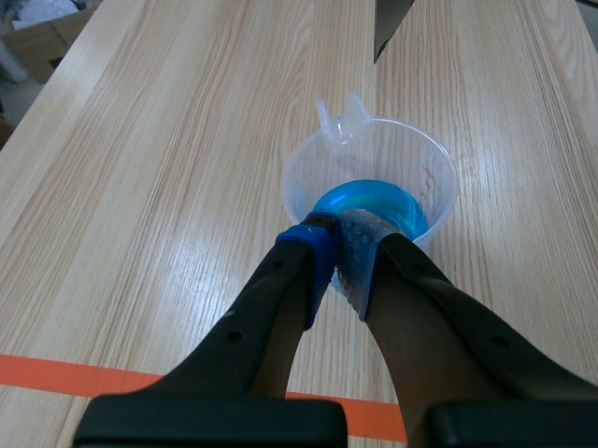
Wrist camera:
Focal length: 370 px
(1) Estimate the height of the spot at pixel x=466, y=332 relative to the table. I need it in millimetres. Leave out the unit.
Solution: 175
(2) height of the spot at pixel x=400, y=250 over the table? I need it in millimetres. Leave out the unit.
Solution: 157
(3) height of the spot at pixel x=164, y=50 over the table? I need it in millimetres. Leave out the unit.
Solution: 0
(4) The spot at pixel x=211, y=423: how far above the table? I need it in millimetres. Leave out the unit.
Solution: 199
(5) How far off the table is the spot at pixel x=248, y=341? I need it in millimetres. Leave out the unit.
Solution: 181
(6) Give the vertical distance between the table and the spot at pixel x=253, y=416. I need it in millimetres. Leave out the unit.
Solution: 198
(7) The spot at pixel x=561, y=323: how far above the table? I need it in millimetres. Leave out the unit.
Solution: 0
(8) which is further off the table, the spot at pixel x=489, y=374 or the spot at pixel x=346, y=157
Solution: spot at pixel x=489, y=374
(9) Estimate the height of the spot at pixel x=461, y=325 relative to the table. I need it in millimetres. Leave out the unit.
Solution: 174
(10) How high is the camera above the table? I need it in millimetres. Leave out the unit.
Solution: 247
